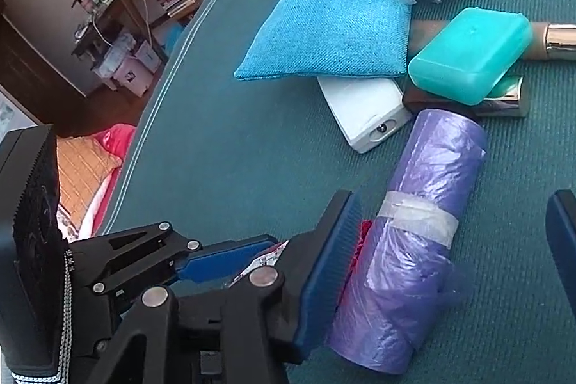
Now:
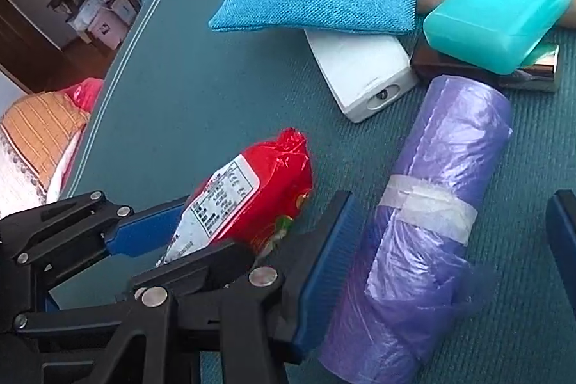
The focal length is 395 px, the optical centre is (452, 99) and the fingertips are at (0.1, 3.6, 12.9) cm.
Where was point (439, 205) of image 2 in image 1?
[424, 214]
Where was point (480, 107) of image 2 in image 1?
[456, 134]
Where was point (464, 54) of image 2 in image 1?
[441, 91]
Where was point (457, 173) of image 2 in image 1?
[438, 188]
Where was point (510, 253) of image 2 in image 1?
[488, 255]
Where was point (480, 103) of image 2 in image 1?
[455, 131]
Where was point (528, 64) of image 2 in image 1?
[500, 95]
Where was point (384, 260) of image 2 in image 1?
[380, 259]
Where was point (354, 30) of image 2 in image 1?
[356, 75]
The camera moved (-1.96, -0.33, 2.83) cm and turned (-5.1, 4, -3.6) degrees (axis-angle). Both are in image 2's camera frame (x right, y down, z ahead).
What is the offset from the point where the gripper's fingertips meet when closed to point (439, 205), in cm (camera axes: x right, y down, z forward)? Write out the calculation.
Same point in image 1: (424, 214)
Lens distortion: small
Without the rotation = (424, 214) rotated by (5.1, -4, 3.6) degrees = (391, 175)
Disparity in x = 391 - 439 = -48 px
Pixels from centre = 391 - 452 = -61 px
Depth = (focal length * move right - pixels from centre * move ahead) / disparity = (395 * (-1.96) - (-61) * 2.83) / (-48) = (-774.2 - (-172.63)) / (-48) = -601.57 / (-48) = 12.5 cm
Right of the camera = (x - centre x) * depth / focal length = (439 - 452) * 12.5 / 395 = -0.4 cm
Down from the camera = (y - centre y) * depth / focal length = (205 - 99) * 12.5 / 395 = 3.4 cm
From the fingertips = (right, down, depth) - fingertips = (-0.4, 3.4, 12.5) - (0.1, 3.6, 12.9) = (-0.5, -0.2, -0.4) cm
Is that point where the fingertips would close? yes
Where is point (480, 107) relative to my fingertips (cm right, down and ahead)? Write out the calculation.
Same point in image 1: (456, 134)
Lens distortion: small
Without the rotation = (456, 134) rotated by (5.1, -4, 3.6) degrees = (427, 98)
Disparity in x = 427 - 480 = -53 px
Pixels from centre = 427 - 452 = -25 px
Depth = (focal length * move right - pixels from centre * move ahead) / disparity = (395 * (-1.96) - (-25) * 2.83) / (-53) = (-774.2 - (-70.75)) / (-53) = -703.45 / (-53) = 13.3 cm
Right of the camera = (x - centre x) * depth / focal length = (480 - 452) * 13.3 / 395 = 0.9 cm
Down from the camera = (y - centre y) * depth / focal length = (107 - 99) * 13.3 / 395 = 0.3 cm
From the fingertips = (right, down, depth) - fingertips = (0.9, 0.3, 13.3) - (0.1, 3.6, 12.9) = (0.8, -3.3, 0.4) cm
Is that point where the fingertips would close? no
